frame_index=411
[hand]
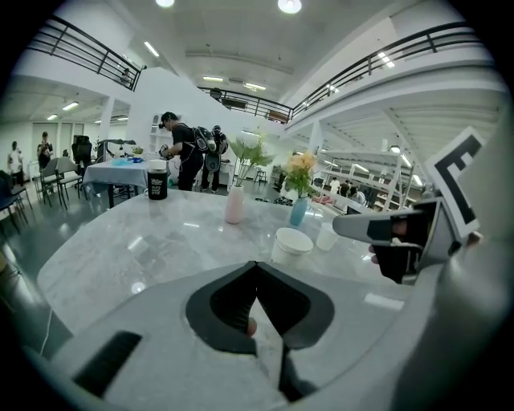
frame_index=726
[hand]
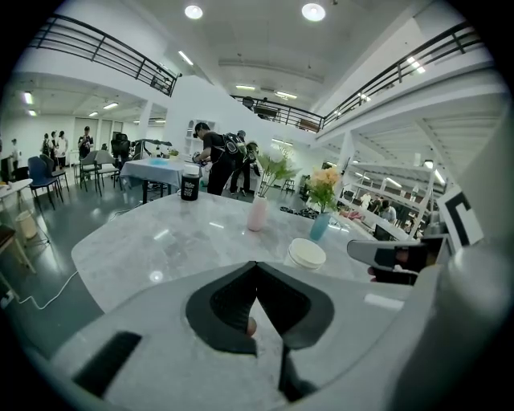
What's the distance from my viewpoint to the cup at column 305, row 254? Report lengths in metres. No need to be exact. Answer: 0.2
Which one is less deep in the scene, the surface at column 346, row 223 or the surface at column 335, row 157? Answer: surface at column 346, row 223
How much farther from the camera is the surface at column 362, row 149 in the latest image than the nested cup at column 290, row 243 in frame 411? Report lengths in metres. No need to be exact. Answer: 2.9
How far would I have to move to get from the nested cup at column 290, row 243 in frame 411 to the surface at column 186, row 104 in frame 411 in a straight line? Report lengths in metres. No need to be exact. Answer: 4.1
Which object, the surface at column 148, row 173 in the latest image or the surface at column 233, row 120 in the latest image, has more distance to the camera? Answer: surface at column 233, row 120 in the latest image
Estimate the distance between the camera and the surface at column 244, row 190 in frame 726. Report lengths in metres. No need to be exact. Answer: 3.3
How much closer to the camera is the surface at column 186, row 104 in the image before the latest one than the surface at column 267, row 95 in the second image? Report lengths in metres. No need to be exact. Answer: 1.9
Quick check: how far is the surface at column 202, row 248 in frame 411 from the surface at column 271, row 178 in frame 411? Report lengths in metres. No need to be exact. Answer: 5.4
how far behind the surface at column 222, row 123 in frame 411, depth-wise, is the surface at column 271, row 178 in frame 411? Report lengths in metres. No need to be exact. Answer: 2.5
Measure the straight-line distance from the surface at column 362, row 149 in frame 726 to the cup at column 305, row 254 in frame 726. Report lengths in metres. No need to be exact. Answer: 4.8
